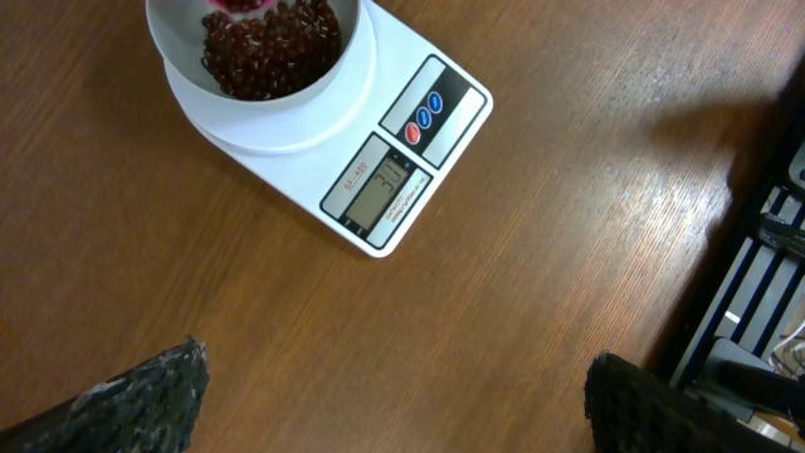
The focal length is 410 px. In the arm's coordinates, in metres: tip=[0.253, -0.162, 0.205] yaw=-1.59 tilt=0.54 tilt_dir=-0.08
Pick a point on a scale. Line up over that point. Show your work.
Scale: at (356, 152)
Going straight down, the gripper lands at: (390, 295)
Gap right in the image ~ -0.026 m
Gap up in the image ~ 0.103 m
Image right, in the arm's axes = (cos(yaw), sin(yaw)) = (cos(-1.59), sin(-1.59)) = (-0.019, -1.000)
Image up, in the arm's axes = (-sin(yaw), cos(yaw)) = (1.000, -0.019)
Move = gap right * image right + gap up * image up = -0.026 * (-0.019, -1.000) + 0.103 * (1.000, -0.019) = (0.103, 0.024) m
Goal = tip + move = (0.253, -0.162) + (0.103, 0.024) = (0.356, -0.138) m
Distance to move = sqrt(0.103**2 + 0.024**2) = 0.106 m
Lined up to begin with (within 0.02 m)? 0.106 >= 0.02, so no
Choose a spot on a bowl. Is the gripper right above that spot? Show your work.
Bowl: at (185, 38)
Going straight down, the gripper lands at: (390, 295)
Gap right in the image ~ -0.130 m
Gap up in the image ~ 0.163 m
Image right, in the arm's axes = (cos(yaw), sin(yaw)) = (cos(-1.59), sin(-1.59)) = (-0.019, -1.000)
Image up, in the arm's axes = (-sin(yaw), cos(yaw)) = (1.000, -0.019)
Move = gap right * image right + gap up * image up = -0.130 * (-0.019, -1.000) + 0.163 * (1.000, -0.019) = (0.165, 0.127) m
Goal = tip + move = (0.253, -0.162) + (0.165, 0.127) = (0.418, -0.035) m
Distance to move = sqrt(0.165**2 + 0.127**2) = 0.208 m
Lined up (within 0.02 m)? 0.208 >= 0.02, so no
